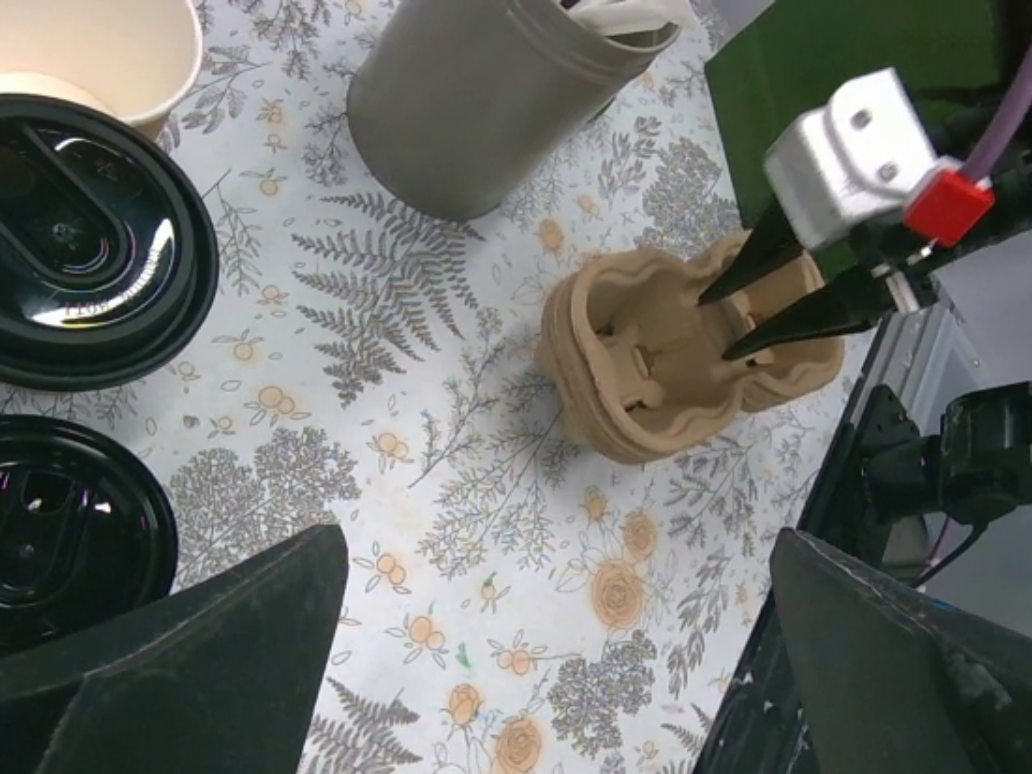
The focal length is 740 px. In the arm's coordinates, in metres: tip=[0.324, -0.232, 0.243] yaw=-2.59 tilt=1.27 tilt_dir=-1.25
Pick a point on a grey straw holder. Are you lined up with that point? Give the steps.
Grey straw holder: pixel (471, 89)
Spot straight below the gripper: (265, 624)
Offset right in the image ≈ 0.033 m
Offset up in the image ≈ 0.233 m
Image right, in the arm's axes = (cos(yaw), sin(yaw)) = (cos(-2.59), sin(-2.59)) = (-0.852, -0.524)
Image up, in the arm's axes = (-sin(yaw), cos(yaw)) = (0.524, -0.852)
Move = offset right * image right + offset up * image up = 0.033 * (-0.852, -0.524) + 0.233 * (0.524, -0.852) = (0.094, -0.216) m
New position = tip + move = (0.324, -0.232) + (0.094, -0.216) = (0.418, -0.448) m
Length of the move = sqrt(0.094^2 + (-0.216)^2) = 0.236 m
Lined up (within 0.02 m)? 0.236 >= 0.02, so no
